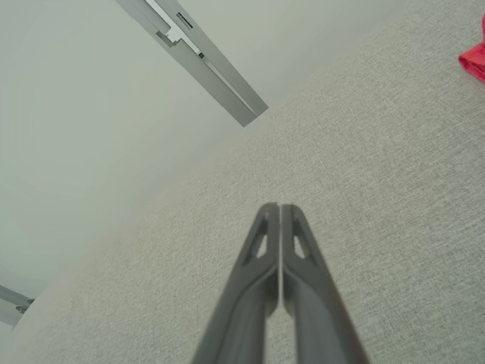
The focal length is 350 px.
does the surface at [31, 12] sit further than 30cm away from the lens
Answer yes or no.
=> Yes.
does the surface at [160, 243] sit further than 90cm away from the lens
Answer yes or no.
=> No.
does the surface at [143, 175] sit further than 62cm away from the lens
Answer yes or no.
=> Yes.
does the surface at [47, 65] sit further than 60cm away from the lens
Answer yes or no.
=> Yes.
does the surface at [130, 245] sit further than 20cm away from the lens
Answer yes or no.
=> Yes.
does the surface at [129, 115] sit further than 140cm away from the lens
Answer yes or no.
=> No.
